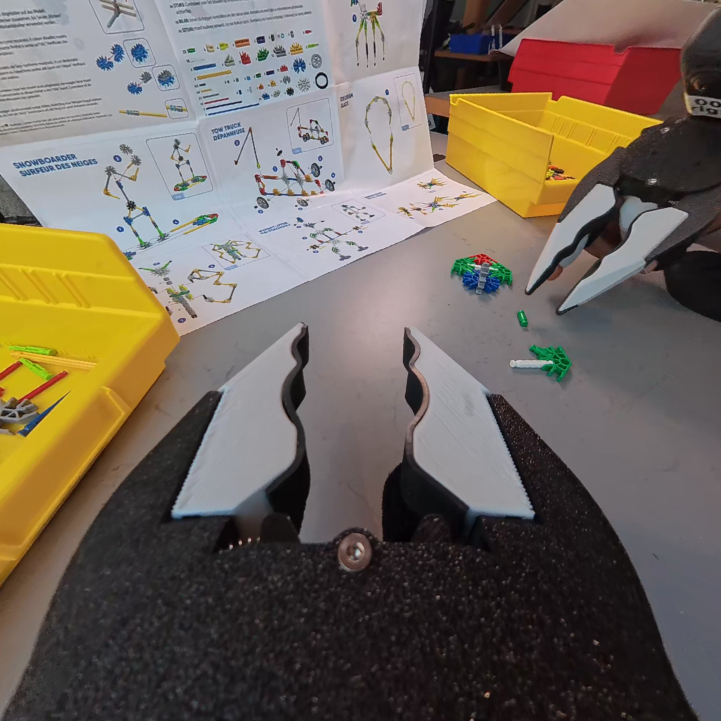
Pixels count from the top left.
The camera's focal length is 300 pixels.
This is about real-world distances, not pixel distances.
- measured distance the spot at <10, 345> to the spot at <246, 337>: 18.3 cm
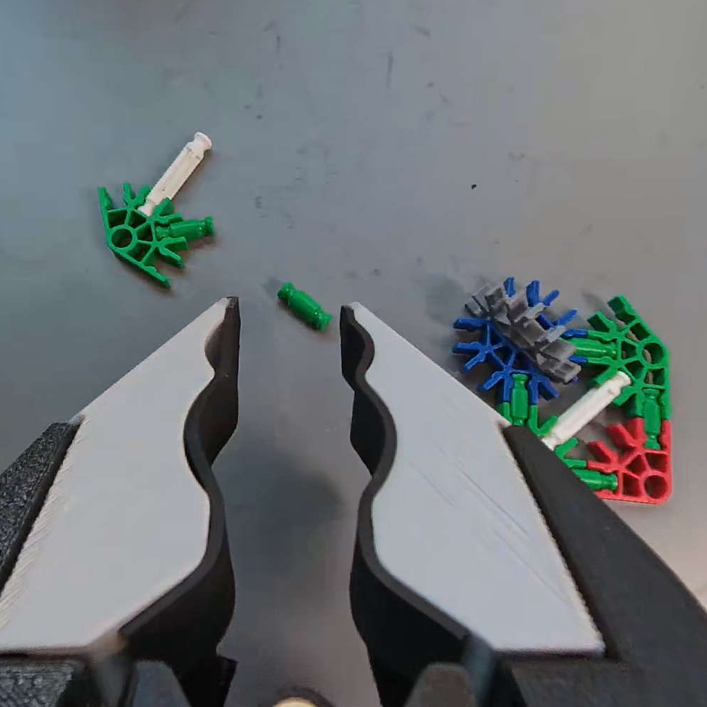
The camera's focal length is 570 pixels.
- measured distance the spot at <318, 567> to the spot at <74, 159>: 14.8 cm
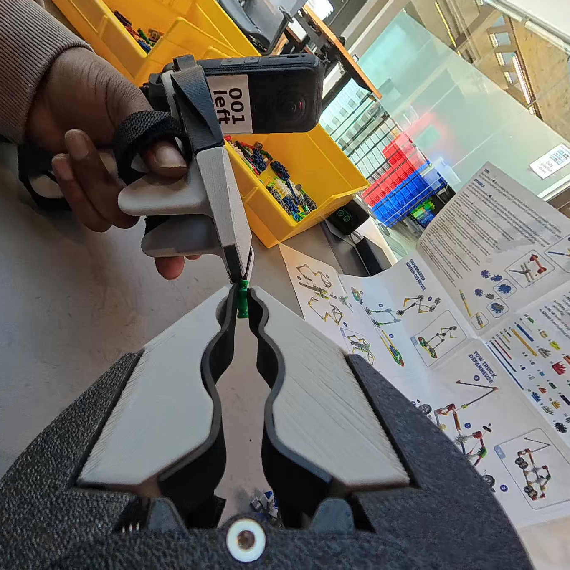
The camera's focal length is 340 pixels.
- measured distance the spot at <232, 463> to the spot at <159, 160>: 18.2 cm
